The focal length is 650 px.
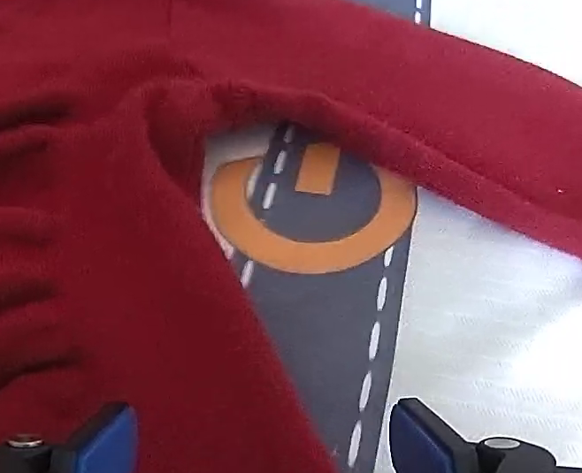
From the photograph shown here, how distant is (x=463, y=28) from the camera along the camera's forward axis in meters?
0.334

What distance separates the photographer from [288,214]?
0.813ft

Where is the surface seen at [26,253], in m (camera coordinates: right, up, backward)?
(-0.096, -0.006, -0.225)

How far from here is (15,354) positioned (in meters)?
0.200

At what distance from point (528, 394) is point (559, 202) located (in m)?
0.087

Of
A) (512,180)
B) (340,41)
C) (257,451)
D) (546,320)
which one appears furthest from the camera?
(340,41)

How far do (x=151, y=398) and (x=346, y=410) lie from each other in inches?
2.36

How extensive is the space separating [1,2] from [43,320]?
243 mm

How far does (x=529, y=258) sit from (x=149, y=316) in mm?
138

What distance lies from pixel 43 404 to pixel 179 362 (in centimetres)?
4.6

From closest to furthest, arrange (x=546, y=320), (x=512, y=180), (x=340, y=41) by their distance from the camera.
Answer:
(x=546, y=320) → (x=512, y=180) → (x=340, y=41)

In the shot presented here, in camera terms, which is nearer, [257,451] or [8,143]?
[257,451]

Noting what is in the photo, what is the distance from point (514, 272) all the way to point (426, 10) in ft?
0.598

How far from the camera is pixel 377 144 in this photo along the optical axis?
0.844 ft

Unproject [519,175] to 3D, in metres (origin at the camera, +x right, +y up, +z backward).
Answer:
(0.094, 0.025, -0.256)

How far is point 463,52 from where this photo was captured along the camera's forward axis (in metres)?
0.294

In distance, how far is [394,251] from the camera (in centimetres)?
23.6

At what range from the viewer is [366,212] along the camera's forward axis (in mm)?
248

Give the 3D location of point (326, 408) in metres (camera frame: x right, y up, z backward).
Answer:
(0.011, -0.053, -0.197)

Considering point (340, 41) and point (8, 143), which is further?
point (340, 41)

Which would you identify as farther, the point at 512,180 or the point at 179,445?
the point at 512,180

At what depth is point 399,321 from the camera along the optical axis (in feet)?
0.712

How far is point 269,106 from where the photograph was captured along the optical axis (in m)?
0.270
